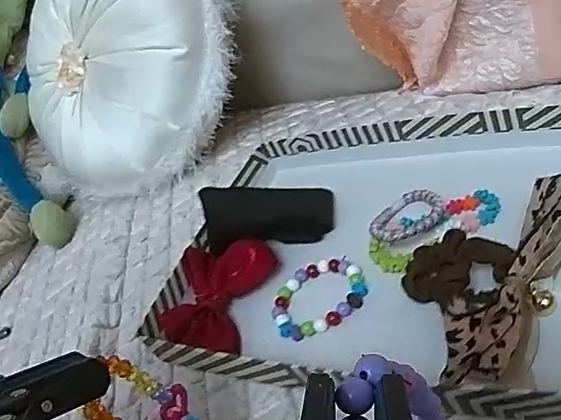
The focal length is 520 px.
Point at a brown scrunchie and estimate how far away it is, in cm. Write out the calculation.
Pixel: (438, 271)
Endpoints: (444, 310), (469, 237)
Size in the image = √((469 - 444)² + (310 - 237)²) = 77 px
True size ≈ 4.7 cm
Depth = focal length × true size / size in the image = 520 × 4.7 / 77 = 31.7 cm
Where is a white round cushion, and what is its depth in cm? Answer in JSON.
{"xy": [129, 51], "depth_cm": 52.2}
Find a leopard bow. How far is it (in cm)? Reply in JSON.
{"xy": [489, 328], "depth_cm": 25.2}
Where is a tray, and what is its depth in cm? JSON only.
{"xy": [499, 150], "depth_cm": 39.0}
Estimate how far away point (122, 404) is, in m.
0.377
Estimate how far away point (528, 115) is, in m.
0.361
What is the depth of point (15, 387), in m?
0.182
